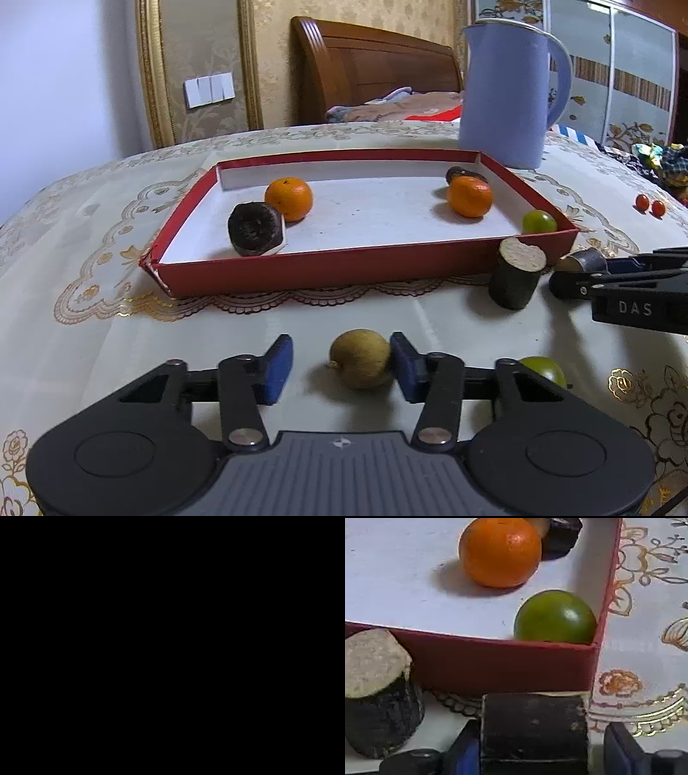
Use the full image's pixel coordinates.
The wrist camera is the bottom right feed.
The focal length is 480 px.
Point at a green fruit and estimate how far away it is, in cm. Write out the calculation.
Position in the image: (556, 618)
Edges: (516, 614), (596, 618)
Apparent span = sqrt((596 - 516)^2 + (618 - 614)^2) = 80 px
Real span: about 3.2 cm
Distance = focal length * real span / apparent span = 480 * 3.2 / 80 = 19.2 cm
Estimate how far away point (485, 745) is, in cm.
12.2
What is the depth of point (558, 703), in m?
0.133
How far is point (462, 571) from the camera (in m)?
0.265
